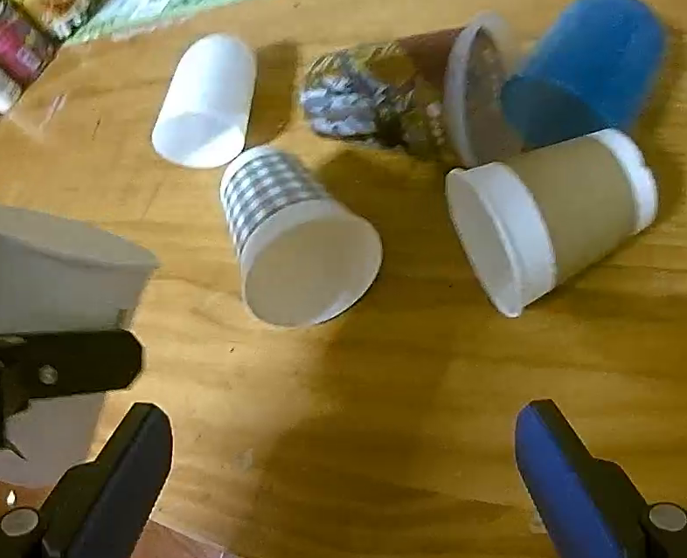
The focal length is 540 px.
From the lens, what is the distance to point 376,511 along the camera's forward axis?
23.7 cm

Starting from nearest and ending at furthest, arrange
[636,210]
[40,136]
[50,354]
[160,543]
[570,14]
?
[50,354] → [636,210] → [570,14] → [40,136] → [160,543]

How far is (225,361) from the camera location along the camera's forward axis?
11.76 inches

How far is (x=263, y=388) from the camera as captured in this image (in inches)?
11.16

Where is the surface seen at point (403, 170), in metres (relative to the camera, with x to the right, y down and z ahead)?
(0.035, -0.063, 0.312)

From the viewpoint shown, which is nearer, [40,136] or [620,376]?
[620,376]

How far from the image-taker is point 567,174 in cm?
20.9

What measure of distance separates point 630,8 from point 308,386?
273 mm

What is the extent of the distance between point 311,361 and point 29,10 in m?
0.59

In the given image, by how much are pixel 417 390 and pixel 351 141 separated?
0.14m

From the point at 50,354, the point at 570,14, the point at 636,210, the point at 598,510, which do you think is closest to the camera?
the point at 598,510

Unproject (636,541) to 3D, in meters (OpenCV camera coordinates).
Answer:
(0.045, 0.041, 0.068)

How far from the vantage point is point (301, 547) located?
0.788ft

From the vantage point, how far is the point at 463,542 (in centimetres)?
21.7

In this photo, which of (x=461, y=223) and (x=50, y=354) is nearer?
(x=50, y=354)

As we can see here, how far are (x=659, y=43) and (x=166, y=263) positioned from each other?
33.3 centimetres

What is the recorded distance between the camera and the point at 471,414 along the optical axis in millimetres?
241

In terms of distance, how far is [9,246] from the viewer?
12.8 cm

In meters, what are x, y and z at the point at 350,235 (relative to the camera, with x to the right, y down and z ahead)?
(0.003, -0.020, 0.254)

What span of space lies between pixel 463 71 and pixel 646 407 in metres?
0.17

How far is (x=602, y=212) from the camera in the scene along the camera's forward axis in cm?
20.8

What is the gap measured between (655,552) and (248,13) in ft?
1.63

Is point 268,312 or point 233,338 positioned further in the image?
point 233,338
